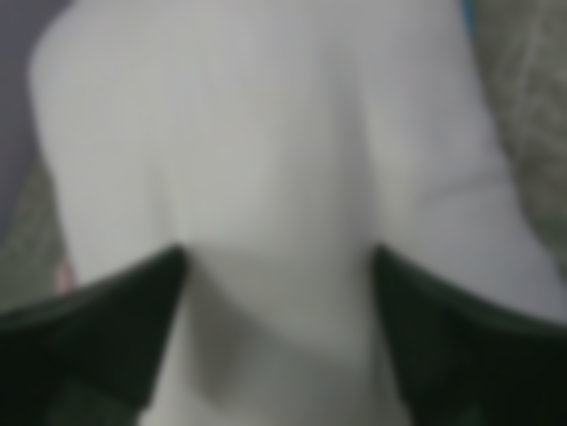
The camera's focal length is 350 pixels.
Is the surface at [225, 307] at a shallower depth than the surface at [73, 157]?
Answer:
Yes.
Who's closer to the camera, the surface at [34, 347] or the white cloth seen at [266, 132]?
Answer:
Should be the surface at [34, 347].
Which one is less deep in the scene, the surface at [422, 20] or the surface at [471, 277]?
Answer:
The surface at [471, 277], by the look of it.
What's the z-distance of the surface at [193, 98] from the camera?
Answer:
Somewhere near 0.166m.
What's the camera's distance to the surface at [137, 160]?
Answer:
Roughly 0.170m from the viewpoint.
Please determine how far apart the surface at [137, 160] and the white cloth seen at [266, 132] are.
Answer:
I'd say 0.067m.
